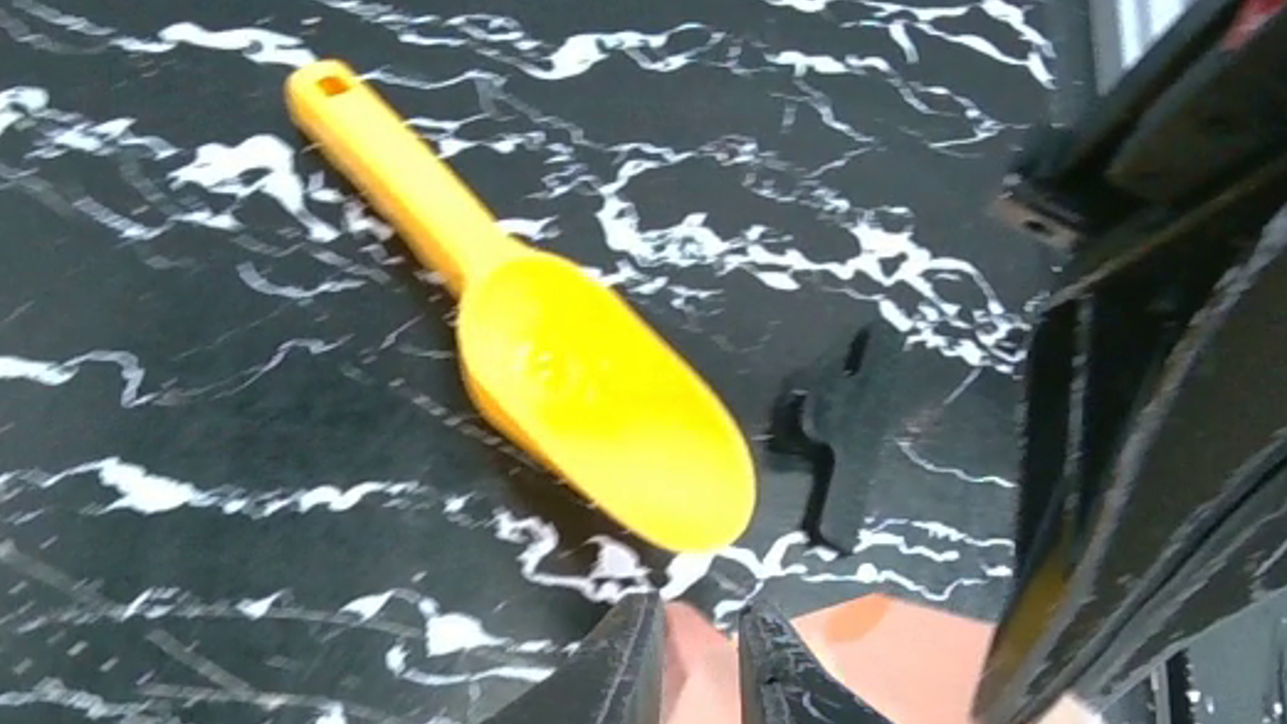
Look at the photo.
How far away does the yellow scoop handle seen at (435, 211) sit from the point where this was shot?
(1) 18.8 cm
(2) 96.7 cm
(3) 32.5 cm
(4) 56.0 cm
(3) 32.5 cm
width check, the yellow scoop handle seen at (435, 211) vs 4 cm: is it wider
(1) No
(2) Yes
(1) No
